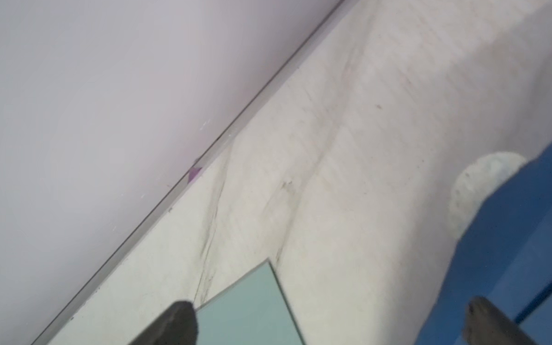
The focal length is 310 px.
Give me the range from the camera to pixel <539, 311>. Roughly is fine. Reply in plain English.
Pixel <539, 311> is at a depth of 12 cm.

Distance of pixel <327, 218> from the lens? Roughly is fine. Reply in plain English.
Seen from the camera, pixel <327, 218> lies at a depth of 18 cm.

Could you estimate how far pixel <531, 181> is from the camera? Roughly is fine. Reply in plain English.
Seen from the camera, pixel <531, 181> lies at a depth of 11 cm.

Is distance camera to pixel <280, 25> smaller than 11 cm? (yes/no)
No

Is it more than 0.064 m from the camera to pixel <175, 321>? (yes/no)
Yes

